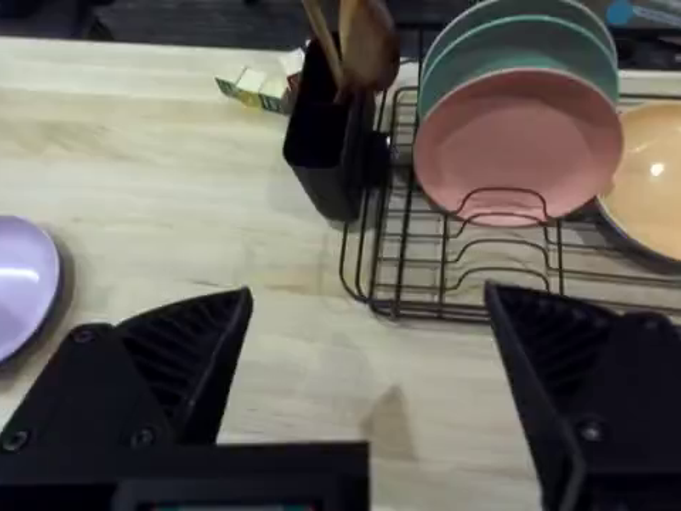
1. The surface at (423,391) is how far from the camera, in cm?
Around 46.3cm.
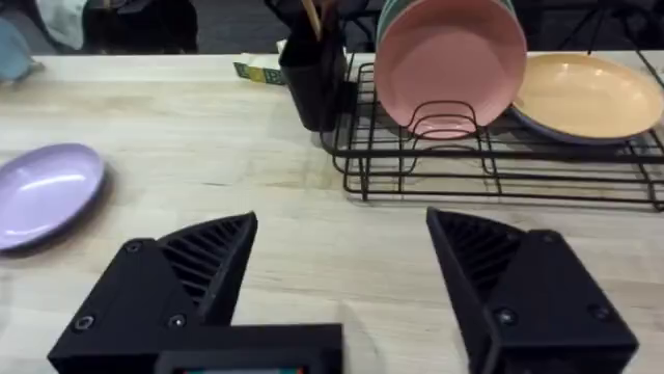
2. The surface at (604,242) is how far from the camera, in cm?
Around 38.9cm.
